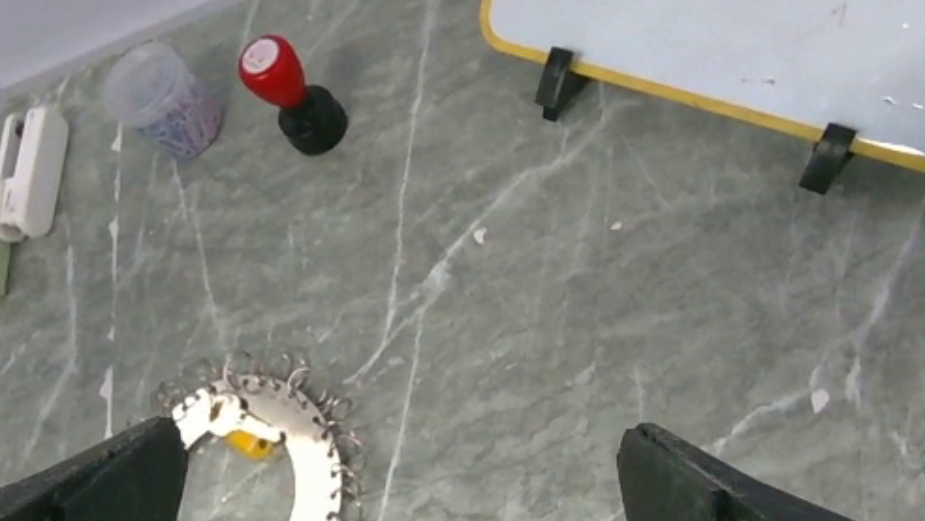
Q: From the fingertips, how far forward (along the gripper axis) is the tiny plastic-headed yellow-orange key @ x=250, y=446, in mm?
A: 145
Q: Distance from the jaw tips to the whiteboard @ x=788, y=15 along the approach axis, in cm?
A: 26.0
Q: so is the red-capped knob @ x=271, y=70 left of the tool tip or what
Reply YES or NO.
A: YES.
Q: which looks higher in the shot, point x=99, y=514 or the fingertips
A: The fingertips.
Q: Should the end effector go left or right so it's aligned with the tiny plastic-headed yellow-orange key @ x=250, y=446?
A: left
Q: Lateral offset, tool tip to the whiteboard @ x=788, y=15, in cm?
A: right by 17.2
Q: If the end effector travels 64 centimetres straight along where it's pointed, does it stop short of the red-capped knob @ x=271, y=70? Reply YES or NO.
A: NO.
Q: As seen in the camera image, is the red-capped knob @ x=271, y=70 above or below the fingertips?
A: Above.
